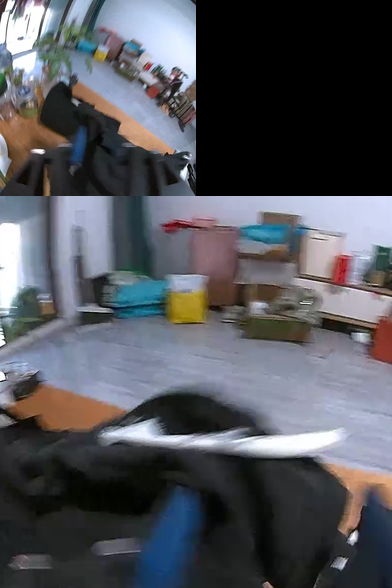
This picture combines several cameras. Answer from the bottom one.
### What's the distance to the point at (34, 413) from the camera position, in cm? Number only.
63.6

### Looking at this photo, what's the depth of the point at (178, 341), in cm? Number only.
206.0

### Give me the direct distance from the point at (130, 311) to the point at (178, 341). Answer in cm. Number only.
79.8

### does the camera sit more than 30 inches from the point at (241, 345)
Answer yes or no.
yes

